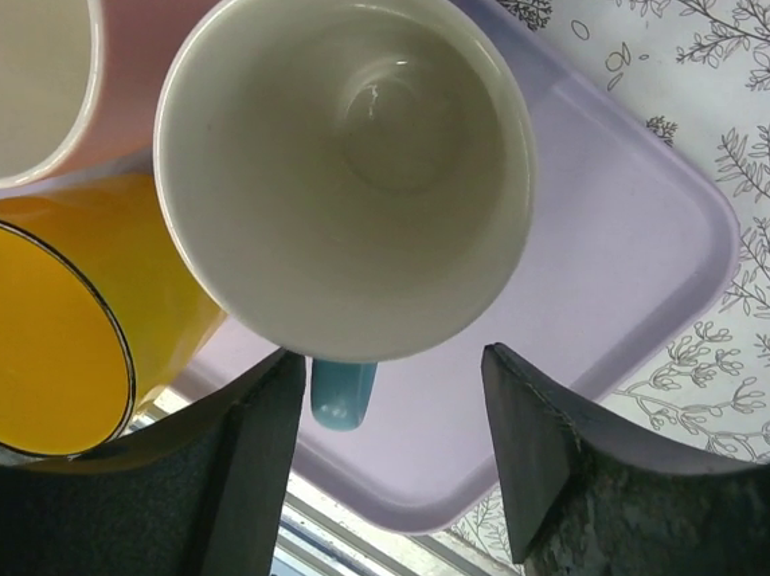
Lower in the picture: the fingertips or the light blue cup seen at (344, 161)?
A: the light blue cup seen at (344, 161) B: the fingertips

B

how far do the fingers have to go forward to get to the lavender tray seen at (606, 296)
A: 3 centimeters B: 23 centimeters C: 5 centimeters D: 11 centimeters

C

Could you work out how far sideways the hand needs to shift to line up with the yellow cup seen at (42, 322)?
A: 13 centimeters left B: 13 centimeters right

A

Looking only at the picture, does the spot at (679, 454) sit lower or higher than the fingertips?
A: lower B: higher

A

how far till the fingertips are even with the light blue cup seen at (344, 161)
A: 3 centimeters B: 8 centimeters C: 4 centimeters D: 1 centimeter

B

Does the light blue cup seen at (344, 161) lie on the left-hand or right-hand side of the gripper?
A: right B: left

B

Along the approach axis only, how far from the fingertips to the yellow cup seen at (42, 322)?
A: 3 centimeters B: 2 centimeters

A

